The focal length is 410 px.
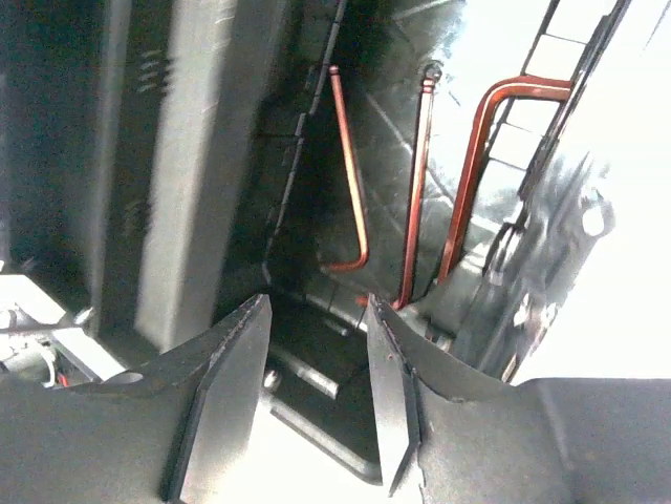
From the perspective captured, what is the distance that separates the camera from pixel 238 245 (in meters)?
0.316

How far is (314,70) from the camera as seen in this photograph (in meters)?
0.288

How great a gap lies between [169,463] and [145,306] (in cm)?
17.7

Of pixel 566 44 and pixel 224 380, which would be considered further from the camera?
pixel 566 44

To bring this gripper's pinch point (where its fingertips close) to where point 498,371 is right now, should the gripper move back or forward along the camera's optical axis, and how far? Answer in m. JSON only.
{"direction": "forward", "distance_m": 0.027}

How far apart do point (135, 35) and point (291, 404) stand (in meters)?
0.203

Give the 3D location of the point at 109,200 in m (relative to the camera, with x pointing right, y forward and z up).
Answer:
(-0.105, 0.190, 0.027)

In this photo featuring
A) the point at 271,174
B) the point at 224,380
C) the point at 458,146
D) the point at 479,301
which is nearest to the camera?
the point at 224,380

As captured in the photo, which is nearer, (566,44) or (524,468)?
(524,468)

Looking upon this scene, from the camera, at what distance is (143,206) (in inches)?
7.92

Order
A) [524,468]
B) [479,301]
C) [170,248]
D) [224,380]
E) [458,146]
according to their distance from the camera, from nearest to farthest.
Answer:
[524,468]
[224,380]
[479,301]
[170,248]
[458,146]

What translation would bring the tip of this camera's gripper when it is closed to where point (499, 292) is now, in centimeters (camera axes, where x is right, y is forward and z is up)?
(7.4, 2.0, 0.2)

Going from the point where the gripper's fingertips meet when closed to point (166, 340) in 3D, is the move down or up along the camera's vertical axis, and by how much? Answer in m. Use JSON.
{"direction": "down", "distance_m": 0.025}

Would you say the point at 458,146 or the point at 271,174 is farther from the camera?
the point at 271,174

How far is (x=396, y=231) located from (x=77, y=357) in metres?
0.207

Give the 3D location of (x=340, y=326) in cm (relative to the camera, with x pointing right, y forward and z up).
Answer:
(0.3, 32.2, -5.3)

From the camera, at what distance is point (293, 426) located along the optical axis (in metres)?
0.242

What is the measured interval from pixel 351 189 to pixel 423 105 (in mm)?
75

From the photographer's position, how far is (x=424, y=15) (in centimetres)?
25.3

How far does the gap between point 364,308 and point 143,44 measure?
22.0cm

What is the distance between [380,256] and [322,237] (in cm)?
5.0

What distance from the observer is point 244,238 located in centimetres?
31.9

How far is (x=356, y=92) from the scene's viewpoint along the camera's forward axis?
28.4cm

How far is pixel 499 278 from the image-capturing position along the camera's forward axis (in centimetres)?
16.9

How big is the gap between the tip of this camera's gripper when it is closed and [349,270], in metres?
0.167

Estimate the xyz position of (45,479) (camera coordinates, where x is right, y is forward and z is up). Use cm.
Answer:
(-2.9, 4.0, -2.2)

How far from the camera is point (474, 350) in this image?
0.587 feet
